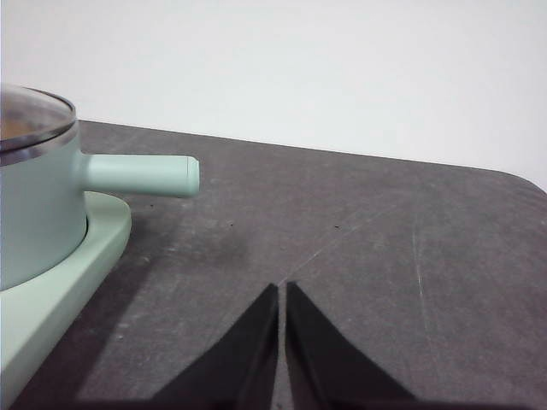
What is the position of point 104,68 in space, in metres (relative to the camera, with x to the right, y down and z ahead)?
(-0.317, -0.244, 0.700)

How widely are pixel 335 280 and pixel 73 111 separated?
268 millimetres

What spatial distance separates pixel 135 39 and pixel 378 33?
417 millimetres

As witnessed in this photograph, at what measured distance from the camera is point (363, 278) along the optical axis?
39.0 cm

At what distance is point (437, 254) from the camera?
0.449 m

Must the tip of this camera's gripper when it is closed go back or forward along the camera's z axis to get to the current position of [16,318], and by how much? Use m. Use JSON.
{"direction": "forward", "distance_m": 0.097}

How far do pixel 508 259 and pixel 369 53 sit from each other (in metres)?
0.401

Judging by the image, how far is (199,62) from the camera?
68.6 centimetres

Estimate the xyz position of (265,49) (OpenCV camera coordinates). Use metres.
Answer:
(-0.026, -0.267, 0.670)

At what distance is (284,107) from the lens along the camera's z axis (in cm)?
71.4

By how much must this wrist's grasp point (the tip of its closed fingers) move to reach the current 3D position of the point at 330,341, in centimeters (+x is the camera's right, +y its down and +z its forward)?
(1.0, 0.1, -3.8)

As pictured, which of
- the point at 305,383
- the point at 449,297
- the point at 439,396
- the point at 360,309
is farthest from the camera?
the point at 449,297

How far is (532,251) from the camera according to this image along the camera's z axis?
0.483 m

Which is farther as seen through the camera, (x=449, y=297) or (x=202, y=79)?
(x=202, y=79)

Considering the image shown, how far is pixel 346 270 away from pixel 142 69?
0.535m

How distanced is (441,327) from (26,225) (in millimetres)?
328

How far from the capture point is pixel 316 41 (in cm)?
66.0

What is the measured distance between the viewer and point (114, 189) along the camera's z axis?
277 mm

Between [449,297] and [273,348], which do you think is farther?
[449,297]

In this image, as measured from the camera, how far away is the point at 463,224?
52.9 centimetres

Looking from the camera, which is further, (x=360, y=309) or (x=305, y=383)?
(x=360, y=309)

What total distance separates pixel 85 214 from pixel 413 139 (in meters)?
0.600

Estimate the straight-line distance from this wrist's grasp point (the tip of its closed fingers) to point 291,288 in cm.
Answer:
1.0

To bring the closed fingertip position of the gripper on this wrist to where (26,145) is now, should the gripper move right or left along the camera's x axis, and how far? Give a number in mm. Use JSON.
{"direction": "left", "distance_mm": 146}

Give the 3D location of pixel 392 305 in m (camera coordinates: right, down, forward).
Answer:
(0.104, 0.095, 0.359)

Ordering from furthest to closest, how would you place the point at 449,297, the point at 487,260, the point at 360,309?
the point at 487,260
the point at 449,297
the point at 360,309

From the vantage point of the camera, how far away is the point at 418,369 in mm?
295
